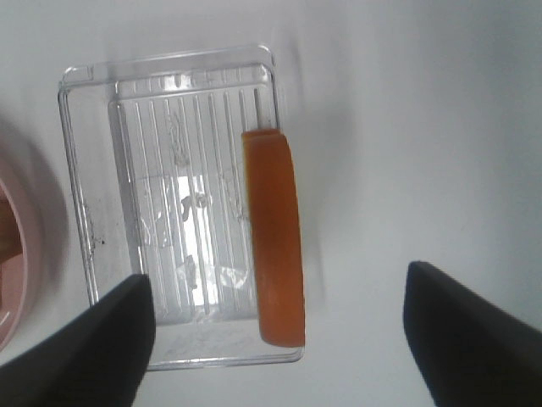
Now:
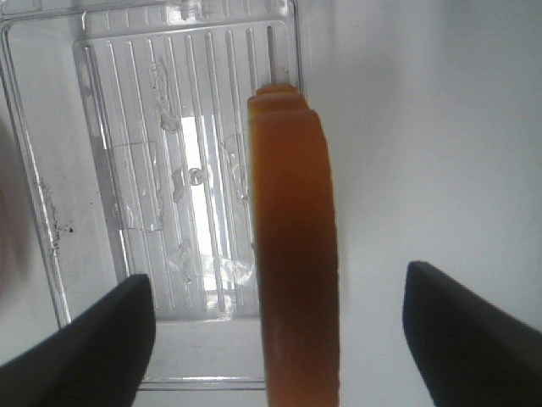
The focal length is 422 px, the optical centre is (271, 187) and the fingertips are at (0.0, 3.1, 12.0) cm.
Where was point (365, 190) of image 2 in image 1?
[333, 209]
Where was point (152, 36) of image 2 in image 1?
[169, 97]
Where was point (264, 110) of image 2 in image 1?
[250, 137]
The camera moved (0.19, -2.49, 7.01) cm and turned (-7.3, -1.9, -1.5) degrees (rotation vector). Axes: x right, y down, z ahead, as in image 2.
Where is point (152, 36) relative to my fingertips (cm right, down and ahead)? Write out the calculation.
Match in image 1: (169, 97)
Lens distortion: small
With the camera's turn undone = (169, 97) rotated by (7.3, 1.9, 1.5) degrees = (183, 37)
Disparity in x = 183 - 152 = 31 px
Pixels from centre = 183 - 271 = -88 px
Depth = (focal length * move right - pixels from centre * move ahead) / disparity = (422 * 0.19 - (-88) * 7.01) / 31 = (80.18 - (-616.88)) / 31 = 697.06 / 31 = 22.5 cm
Right of the camera ~ -6.2 cm
Down from the camera ~ -7.9 cm
Offset = (right, down, depth) - fingertips = (-6.2, -7.9, 22.5) - (0.0, 3.1, 12.0) = (-6.2, -11.0, 10.5) cm
Between the fingers? no
